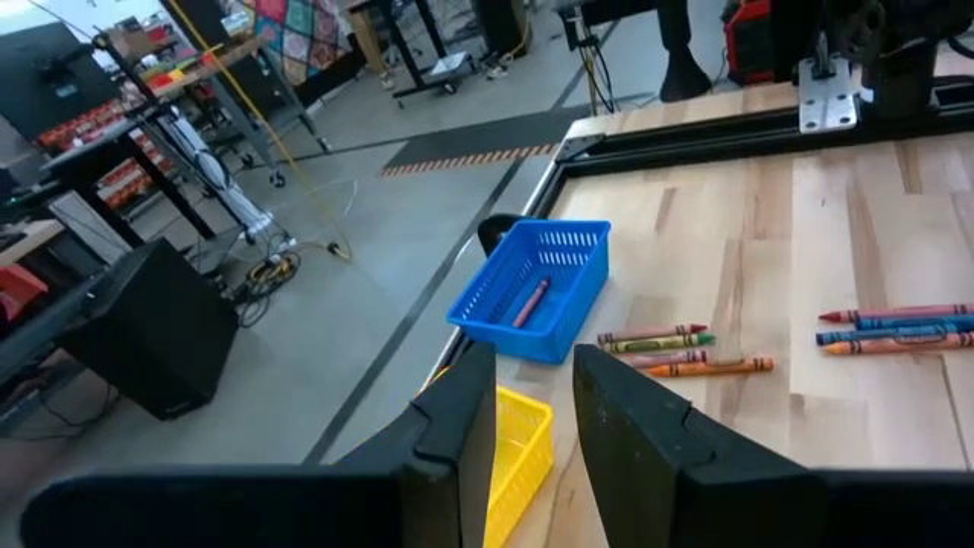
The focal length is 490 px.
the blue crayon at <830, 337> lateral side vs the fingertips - right
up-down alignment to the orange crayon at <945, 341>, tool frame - down by 3.8 inches
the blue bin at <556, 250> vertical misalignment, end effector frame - down by 3.9 inches
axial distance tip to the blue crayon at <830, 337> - 9.0 inches
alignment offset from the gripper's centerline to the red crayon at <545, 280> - right by 1.8 inches, down by 5.0 inches
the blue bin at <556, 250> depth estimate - 21.1 inches
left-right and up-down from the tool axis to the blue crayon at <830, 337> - right by 9.4 inches, down by 4.2 inches
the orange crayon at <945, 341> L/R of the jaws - right
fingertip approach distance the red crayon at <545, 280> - 15.6 inches
